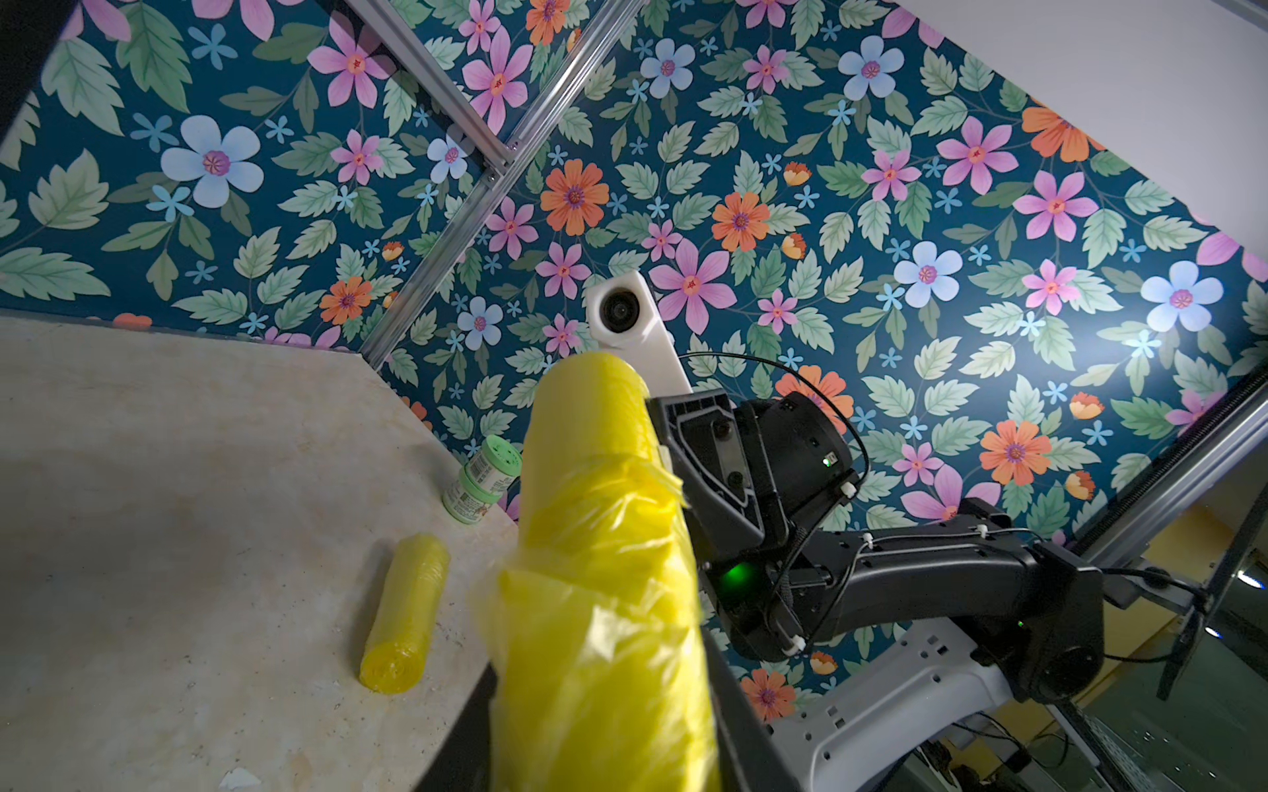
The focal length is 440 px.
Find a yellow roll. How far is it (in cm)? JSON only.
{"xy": [393, 661], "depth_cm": 35.4}
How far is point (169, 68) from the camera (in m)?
0.380
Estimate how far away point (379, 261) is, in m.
0.711
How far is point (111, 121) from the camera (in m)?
0.375
